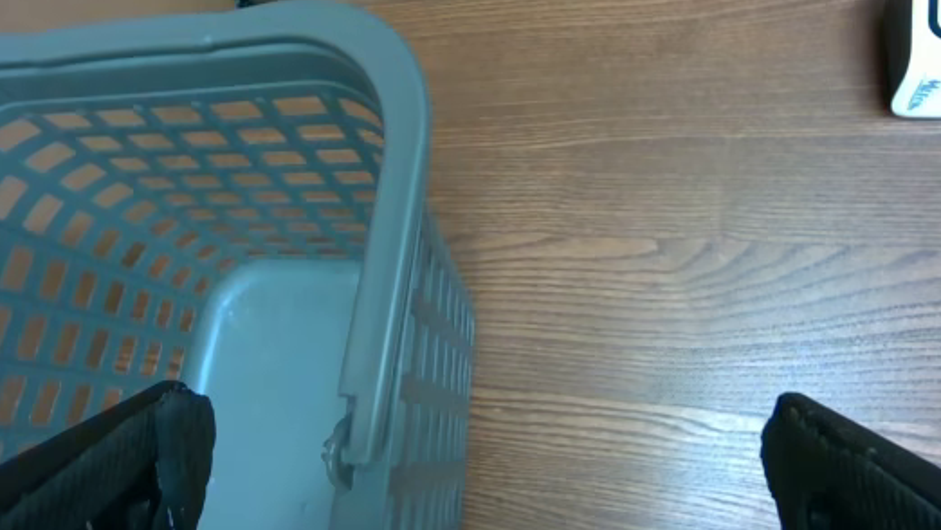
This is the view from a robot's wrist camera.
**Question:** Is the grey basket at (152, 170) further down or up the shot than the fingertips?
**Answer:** Up.

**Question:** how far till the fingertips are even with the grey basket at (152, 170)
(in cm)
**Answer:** 26 centimeters.

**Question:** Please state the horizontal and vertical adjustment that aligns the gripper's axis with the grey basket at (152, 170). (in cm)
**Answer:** Left by 20 centimeters / down by 6 centimeters.

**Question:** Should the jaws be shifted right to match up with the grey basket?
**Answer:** No

